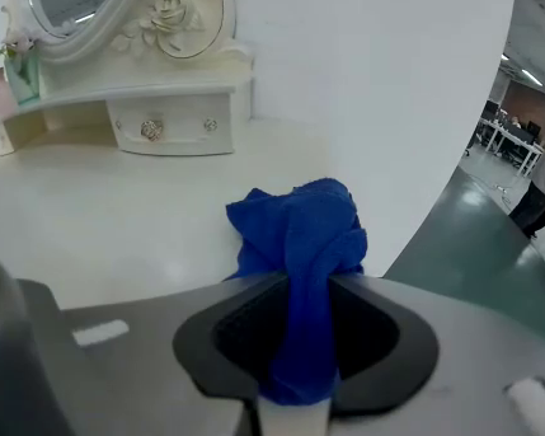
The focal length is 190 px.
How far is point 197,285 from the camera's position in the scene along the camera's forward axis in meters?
0.138

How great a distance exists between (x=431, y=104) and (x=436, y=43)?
0.122 m

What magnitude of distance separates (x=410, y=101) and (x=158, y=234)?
43.2 cm

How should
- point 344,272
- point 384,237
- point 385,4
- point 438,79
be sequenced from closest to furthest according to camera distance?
point 344,272 → point 385,4 → point 438,79 → point 384,237

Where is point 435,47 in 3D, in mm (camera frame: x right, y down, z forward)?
(274, -285, 171)

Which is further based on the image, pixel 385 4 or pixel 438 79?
pixel 438 79

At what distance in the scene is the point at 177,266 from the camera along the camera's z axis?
146 mm

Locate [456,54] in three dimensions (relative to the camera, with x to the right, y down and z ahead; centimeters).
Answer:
(33.3, -29.0, 16.7)

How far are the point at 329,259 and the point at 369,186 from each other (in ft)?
1.299

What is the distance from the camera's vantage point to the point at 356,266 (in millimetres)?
109

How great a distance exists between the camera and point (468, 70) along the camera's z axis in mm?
183

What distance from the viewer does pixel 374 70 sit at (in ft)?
0.744

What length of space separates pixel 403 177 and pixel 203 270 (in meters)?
0.472

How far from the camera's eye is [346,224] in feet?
0.379

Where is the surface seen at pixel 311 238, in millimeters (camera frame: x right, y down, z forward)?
(23, 12, 112)

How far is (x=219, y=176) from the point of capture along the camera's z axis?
21.3cm

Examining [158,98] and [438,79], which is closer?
[158,98]

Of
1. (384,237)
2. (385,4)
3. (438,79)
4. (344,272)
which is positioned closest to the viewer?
(344,272)

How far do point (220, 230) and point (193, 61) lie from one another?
255 mm

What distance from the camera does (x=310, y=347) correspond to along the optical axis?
0.343 ft

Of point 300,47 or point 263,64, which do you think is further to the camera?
point 263,64

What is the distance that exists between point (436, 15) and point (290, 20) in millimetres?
256

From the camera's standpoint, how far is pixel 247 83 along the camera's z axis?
255 mm
